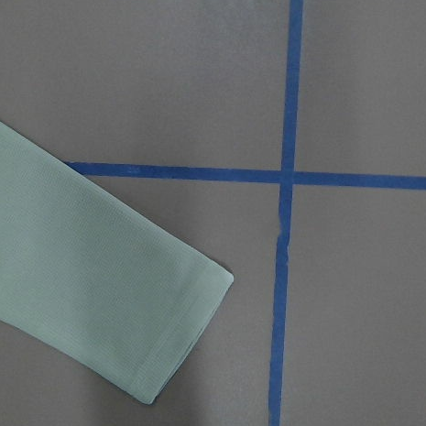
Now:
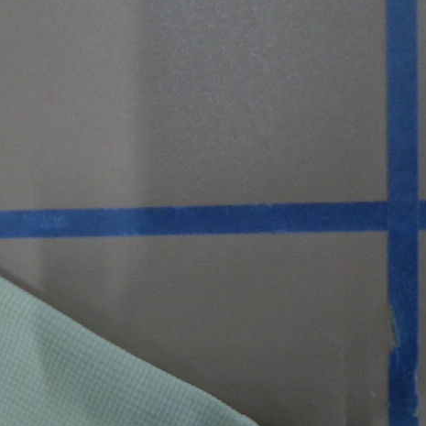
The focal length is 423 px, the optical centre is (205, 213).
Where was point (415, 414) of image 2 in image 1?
[286, 264]
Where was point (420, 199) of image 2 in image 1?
[294, 170]
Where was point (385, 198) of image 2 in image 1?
[279, 169]
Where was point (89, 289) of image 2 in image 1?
[147, 201]
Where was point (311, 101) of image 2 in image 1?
[251, 125]
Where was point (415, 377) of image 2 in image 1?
[287, 248]
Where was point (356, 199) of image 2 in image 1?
[267, 169]
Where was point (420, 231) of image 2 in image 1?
[293, 184]
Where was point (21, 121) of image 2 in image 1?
[122, 123]
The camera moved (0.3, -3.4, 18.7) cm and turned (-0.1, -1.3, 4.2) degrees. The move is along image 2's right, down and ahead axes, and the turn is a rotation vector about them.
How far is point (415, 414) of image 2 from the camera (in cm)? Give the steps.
In image 1: (286, 264)
Lens distortion: small
Corrected for the turn = (286, 264) rotated by (0.1, 1.3, -4.2) degrees = (299, 257)
Shift in y = 257 - 414 = -157 px
Pixels from centre = 257 - 213 = 44 px
Depth = (focal length * move down - pixels from centre * move ahead) / shift = (423 * (-3.4) - 44 * 18.7) / (-157) = (-1438.2 - 822.8) / (-157) = -2261 / (-157) = 14.4 cm
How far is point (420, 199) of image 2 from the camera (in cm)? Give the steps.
In image 1: (294, 170)
Lens distortion: small
Corrected for the turn = (294, 170) rotated by (0.1, 1.3, -4.2) degrees = (301, 162)
Shift in x = 301 - 420 = -119 px
Pixels from centre = 301 - 205 = 96 px
Depth = (focal length * move right - pixels from centre * move ahead) / shift = (423 * 0.3 - 96 * 18.7) / (-119) = (126.9 - 1795.2) / (-119) = -1668.3 / (-119) = 14.0 cm
